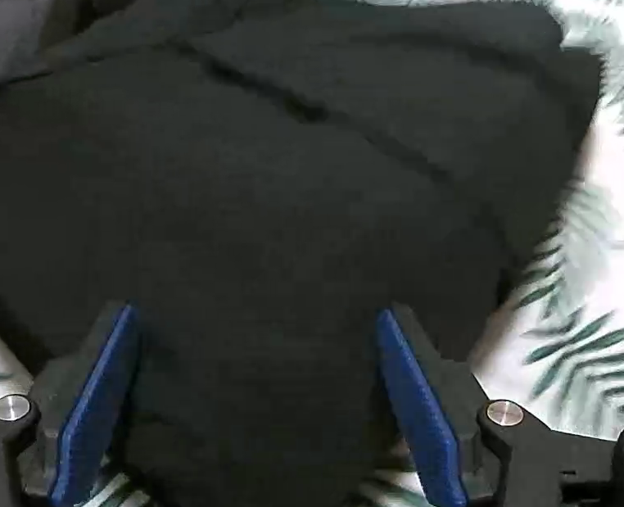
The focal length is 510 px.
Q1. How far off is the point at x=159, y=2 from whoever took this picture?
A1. roughly 8.9 inches

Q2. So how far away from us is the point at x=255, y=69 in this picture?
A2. roughly 7.6 inches

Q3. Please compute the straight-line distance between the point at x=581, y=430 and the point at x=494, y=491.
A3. roughly 5.5 inches

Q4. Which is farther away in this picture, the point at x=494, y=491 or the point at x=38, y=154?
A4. the point at x=38, y=154

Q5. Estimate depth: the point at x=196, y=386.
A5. roughly 4.7 inches

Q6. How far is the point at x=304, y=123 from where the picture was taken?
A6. roughly 6.9 inches

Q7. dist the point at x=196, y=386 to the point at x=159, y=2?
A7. roughly 7.8 inches

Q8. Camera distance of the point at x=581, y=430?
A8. roughly 6.9 inches

